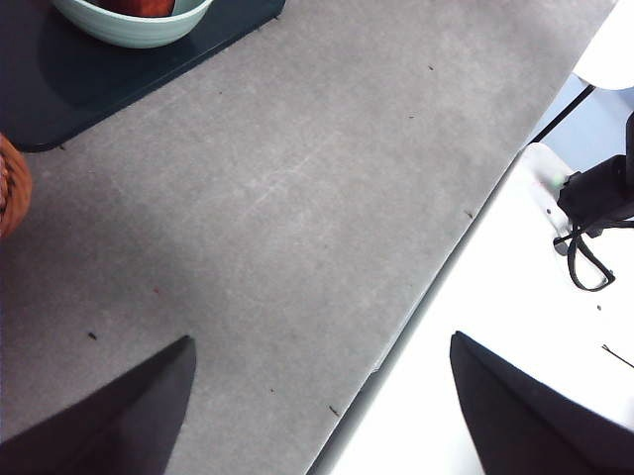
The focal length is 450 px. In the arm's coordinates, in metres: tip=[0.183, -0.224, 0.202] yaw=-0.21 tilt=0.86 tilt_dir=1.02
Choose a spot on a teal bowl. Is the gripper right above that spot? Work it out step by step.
Teal bowl: pixel (115, 29)
Going straight down, the gripper lands at: (220, 403)
Gap right in the picture ≈ -0.094 m
Gap up in the picture ≈ 0.213 m
Picture right, in the arm's axes = (cos(yaw), sin(yaw)) = (cos(-0.21), sin(-0.21)) = (0.978, -0.208)
Picture up, in the arm's axes = (-sin(yaw), cos(yaw)) = (0.208, 0.978)
Move = gap right · picture right + gap up · picture up = -0.094 · (0.978, -0.208) + 0.213 · (0.208, 0.978) = (-0.048, 0.228) m
New position = tip + move = (0.183, -0.224) + (-0.048, 0.228) = (0.135, 0.004) m
Length of the move = √((-0.048)² + 0.228²) = 0.233 m
Lined up (within 0.02 m)? 0.233 ≥ 0.02, so no
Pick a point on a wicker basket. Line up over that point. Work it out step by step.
Wicker basket: pixel (16, 185)
Going straight down, the gripper lands at: (220, 403)
Gap right in the picture ≈ -0.116 m
Gap up in the picture ≈ 0.088 m
Picture right, in the arm's axes = (cos(yaw), sin(yaw)) = (cos(-0.21), sin(-0.21)) = (0.978, -0.208)
Picture up, in the arm's axes = (-sin(yaw), cos(yaw)) = (0.208, 0.978)
Move = gap right · picture right + gap up · picture up = -0.116 · (0.978, -0.208) + 0.088 · (0.208, 0.978) = (-0.095, 0.110) m
New position = tip + move = (0.183, -0.224) + (-0.095, 0.110) = (0.088, -0.114) m
Length of the move = √((-0.095)² + 0.110²) = 0.145 m
Lined up already (within 0.02 m)? 0.145 ≥ 0.02, so no
